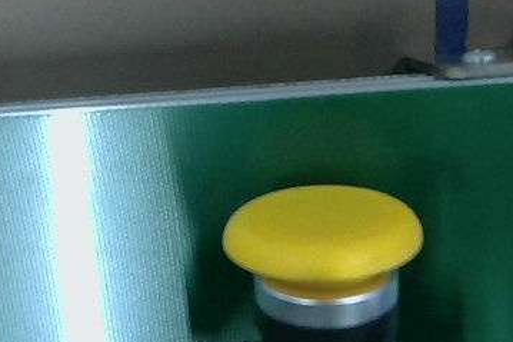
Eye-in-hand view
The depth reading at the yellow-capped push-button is thirteen centimetres.
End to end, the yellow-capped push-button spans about four centimetres.
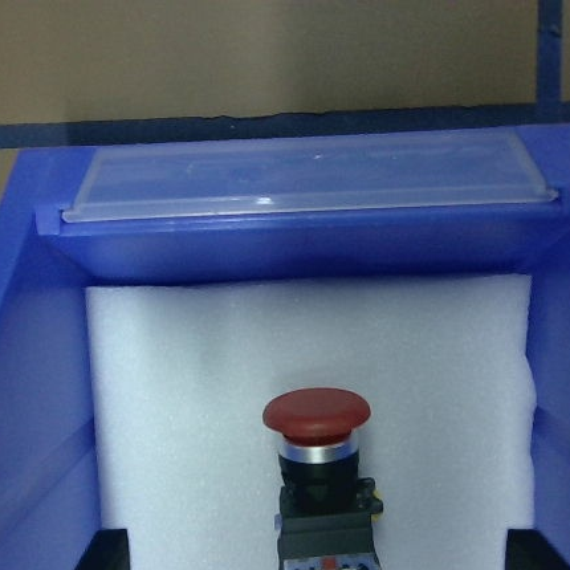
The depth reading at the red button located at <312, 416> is twenty-one centimetres.
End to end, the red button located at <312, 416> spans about four centimetres.
